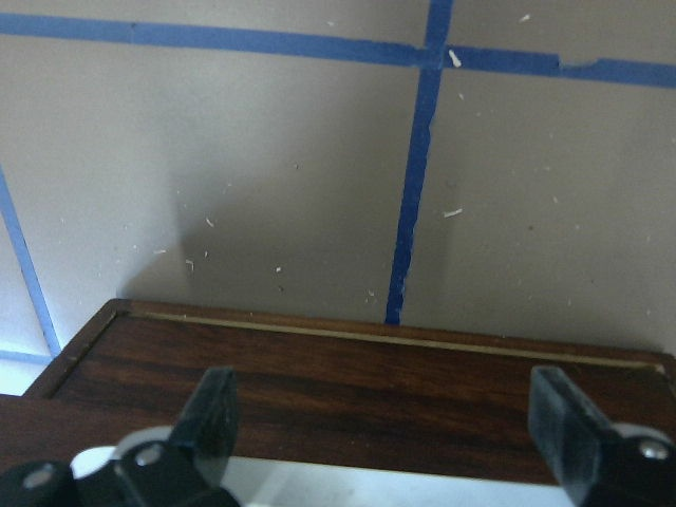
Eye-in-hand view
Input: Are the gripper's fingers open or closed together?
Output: Open, spread apart
Input: In this picture, how far from the camera is point (x=1, y=356)? Roughly is fine.
Output: 37 cm
Input: How far is point (x=512, y=113) from where the picture was taken? Roughly is fine.
Output: 23 cm
Input: For this image, is the spot at (x=349, y=349) less than 20 cm away from the camera?
Output: no
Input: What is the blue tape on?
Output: The blue tape is on the grey surface beyond the dark wooden object.
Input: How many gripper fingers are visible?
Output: Two
Input: How far is it from the spot at (x=349, y=349) over to point (x=119, y=459)? Roughly is fine.
Output: 20 cm
